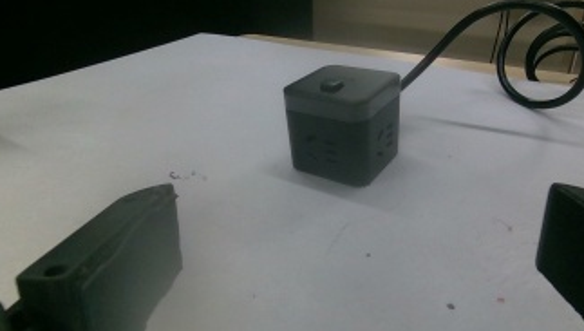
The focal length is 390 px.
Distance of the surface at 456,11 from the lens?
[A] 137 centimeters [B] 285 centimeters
A
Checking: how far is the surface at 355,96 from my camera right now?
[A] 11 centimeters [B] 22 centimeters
B
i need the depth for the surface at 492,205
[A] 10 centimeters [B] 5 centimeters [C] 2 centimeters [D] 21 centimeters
D
